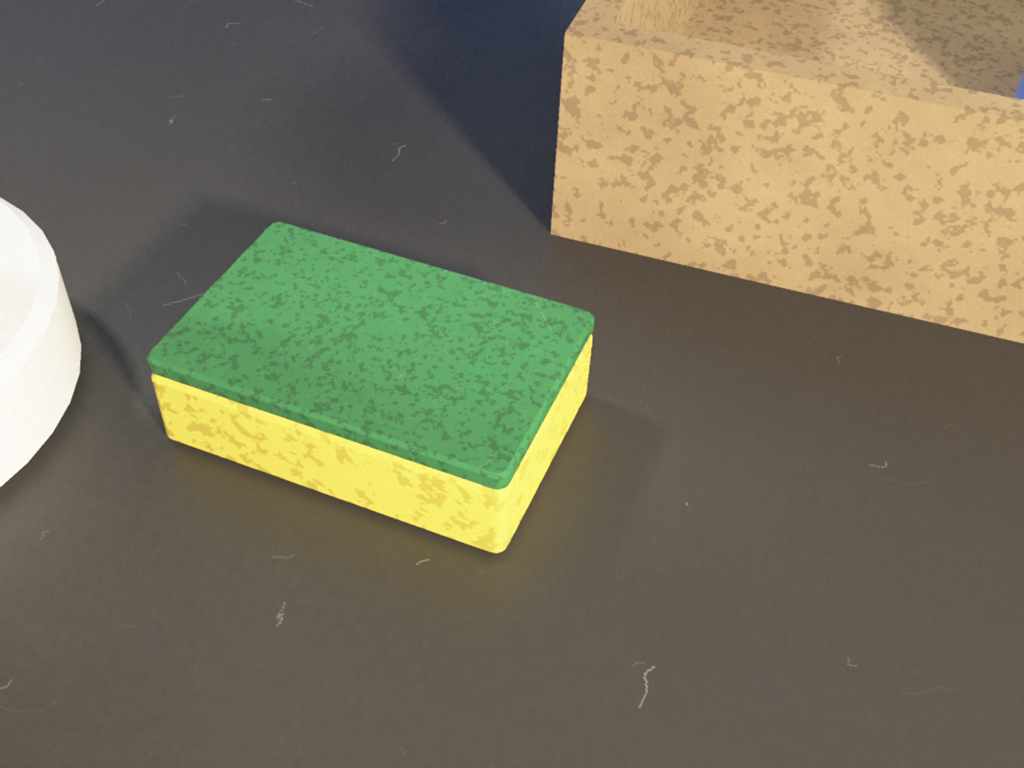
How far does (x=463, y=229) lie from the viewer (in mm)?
391

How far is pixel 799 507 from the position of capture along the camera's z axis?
1.009 ft

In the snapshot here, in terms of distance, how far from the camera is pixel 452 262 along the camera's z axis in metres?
0.378

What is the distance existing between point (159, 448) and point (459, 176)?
6.22 inches

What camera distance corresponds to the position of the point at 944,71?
476 mm

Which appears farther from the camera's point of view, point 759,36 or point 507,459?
point 759,36

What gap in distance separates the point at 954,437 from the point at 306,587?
0.620ft

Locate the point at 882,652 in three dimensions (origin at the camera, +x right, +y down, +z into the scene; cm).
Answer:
(9.0, 6.6, 27.6)

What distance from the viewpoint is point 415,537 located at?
296mm

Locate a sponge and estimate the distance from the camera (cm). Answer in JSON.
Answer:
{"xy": [377, 381], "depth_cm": 29.1}

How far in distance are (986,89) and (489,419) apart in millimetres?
302

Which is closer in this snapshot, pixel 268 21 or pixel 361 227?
pixel 361 227

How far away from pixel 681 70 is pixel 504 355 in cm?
10.6

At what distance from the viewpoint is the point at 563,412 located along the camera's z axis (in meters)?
0.310

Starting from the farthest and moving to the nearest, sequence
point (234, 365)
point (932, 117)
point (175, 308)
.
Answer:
point (175, 308) > point (932, 117) > point (234, 365)

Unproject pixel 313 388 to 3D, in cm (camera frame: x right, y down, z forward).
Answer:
(-5.1, 0.1, 28.9)

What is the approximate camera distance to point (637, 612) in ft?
0.924

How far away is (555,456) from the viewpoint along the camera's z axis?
318mm
